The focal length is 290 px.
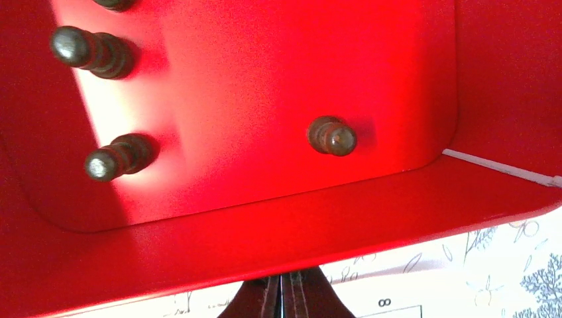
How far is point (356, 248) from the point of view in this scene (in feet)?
0.236

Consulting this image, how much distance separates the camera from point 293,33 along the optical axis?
0.355ft

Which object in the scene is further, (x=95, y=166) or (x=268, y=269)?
(x=95, y=166)

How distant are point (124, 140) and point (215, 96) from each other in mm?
37

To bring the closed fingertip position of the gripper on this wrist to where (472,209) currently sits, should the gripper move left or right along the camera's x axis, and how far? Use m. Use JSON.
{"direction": "right", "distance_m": 0.052}

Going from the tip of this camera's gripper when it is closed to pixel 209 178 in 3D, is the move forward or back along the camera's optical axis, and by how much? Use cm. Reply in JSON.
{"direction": "forward", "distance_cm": 2.1}

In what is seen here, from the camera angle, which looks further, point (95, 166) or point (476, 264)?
point (476, 264)

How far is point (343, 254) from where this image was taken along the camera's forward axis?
0.234 feet

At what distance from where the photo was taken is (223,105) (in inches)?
4.39

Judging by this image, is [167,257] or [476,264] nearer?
[167,257]

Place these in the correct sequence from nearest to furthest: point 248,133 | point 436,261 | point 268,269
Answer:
point 268,269, point 248,133, point 436,261

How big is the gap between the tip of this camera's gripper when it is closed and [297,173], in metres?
0.038

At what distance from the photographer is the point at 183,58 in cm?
10.7

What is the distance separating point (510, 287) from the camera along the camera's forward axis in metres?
0.149

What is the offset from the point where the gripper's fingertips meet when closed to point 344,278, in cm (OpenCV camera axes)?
(2.9, 2.3, 4.3)

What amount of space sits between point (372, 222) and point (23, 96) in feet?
0.431

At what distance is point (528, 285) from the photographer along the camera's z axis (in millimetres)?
149

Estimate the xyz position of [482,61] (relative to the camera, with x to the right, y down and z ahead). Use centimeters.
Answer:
(7.2, -3.6, 10.1)

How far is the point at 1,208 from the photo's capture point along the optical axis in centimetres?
10.0

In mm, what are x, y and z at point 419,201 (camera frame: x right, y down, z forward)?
(45, 13, 92)

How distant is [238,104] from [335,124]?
3.9 centimetres

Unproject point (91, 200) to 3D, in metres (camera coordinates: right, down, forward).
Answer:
(-0.077, 0.016, 0.114)

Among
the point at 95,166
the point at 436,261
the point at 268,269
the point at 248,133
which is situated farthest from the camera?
the point at 436,261

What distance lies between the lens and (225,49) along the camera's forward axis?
0.107 metres

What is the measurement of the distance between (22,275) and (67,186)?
36mm

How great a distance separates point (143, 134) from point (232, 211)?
4.6cm

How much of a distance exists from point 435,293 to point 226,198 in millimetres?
117
